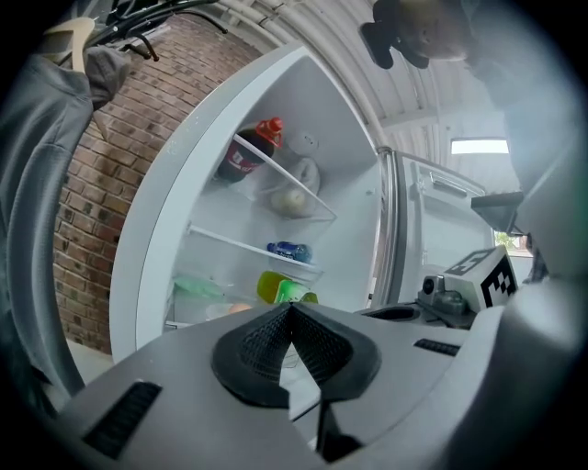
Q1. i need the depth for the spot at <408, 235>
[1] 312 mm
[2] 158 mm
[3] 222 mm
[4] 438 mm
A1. [1] 312 mm

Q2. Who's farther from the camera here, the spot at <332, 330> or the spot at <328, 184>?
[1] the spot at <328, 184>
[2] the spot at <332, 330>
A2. [1] the spot at <328, 184>

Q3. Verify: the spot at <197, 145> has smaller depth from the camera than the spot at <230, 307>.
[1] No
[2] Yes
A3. [2] Yes

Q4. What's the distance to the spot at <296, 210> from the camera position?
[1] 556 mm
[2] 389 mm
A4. [1] 556 mm

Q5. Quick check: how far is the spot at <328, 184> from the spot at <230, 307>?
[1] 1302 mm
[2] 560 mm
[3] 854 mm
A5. [2] 560 mm

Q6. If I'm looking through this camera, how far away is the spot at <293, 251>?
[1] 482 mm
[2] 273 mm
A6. [1] 482 mm

